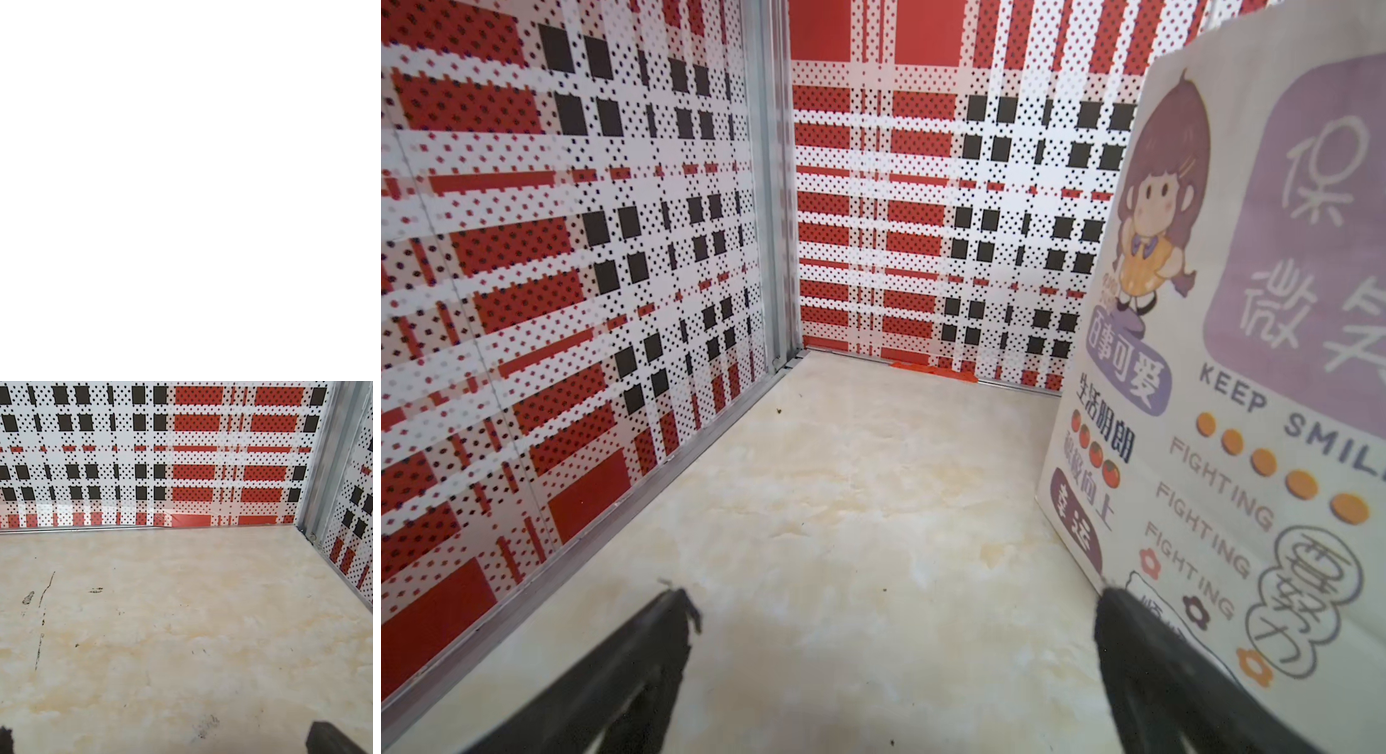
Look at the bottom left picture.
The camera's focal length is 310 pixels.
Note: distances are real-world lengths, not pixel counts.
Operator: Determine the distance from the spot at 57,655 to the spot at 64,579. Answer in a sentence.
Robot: Going straight from the spot at 57,655 to the spot at 64,579 covers 115 millimetres.
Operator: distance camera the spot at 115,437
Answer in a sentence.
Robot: The depth of the spot at 115,437 is 459 millimetres.
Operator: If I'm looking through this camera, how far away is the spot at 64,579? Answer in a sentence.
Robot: Relative to the camera, the spot at 64,579 sits at a depth of 362 millimetres.
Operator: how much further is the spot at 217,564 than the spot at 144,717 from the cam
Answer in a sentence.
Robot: The spot at 217,564 is more remote from the camera than the spot at 144,717 by 177 millimetres.
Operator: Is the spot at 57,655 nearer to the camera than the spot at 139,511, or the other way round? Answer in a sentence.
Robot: Looking at the spot at 139,511 and the spot at 57,655, what sits nearer the lens is the spot at 57,655.
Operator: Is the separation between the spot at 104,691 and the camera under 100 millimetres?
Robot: No
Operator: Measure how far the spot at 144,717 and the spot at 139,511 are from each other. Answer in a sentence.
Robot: A string stretched from the spot at 144,717 to the spot at 139,511 would measure 356 millimetres.
